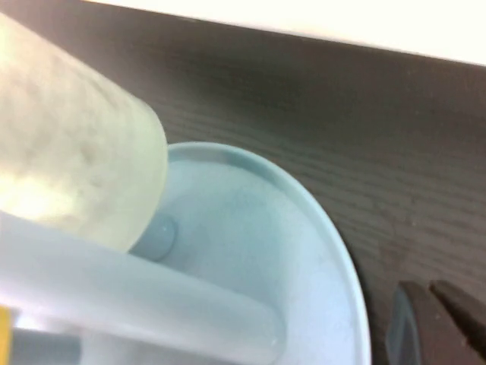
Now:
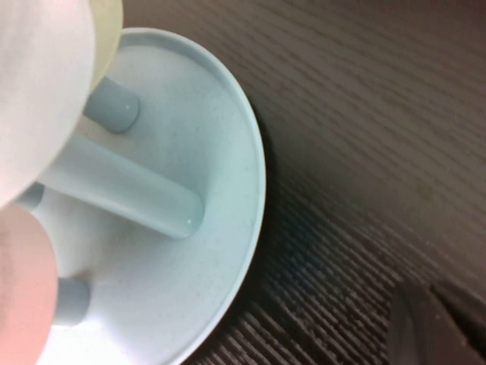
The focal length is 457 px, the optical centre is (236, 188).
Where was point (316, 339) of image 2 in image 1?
on the gripper
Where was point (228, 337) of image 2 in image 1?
out of view
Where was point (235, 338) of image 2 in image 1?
out of view
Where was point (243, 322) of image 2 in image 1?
out of view
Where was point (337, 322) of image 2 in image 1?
on the gripper
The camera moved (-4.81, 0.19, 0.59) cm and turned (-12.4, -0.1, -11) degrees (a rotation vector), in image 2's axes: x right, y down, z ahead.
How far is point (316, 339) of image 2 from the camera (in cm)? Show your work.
Same point in image 1: it moves with the camera, so can't triangulate
Depth ≈ 8.3 cm
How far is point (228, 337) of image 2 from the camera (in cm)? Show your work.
Same point in image 1: out of view, so can't triangulate
Depth ≈ 19.9 cm
